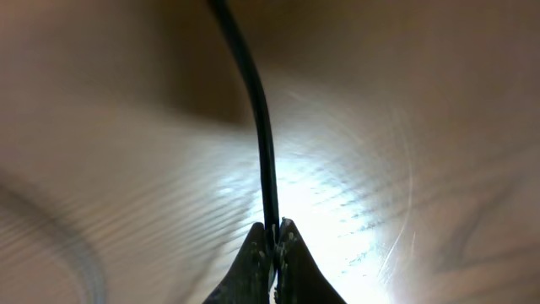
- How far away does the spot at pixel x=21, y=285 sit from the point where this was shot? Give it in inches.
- 6.6 in
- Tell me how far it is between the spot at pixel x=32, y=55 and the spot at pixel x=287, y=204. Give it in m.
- 0.146 m
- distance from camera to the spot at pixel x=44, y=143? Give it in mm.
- 141 mm
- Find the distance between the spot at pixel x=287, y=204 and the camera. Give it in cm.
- 15.4 cm
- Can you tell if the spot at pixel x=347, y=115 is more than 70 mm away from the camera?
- yes
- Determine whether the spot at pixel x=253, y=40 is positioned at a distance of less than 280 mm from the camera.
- yes
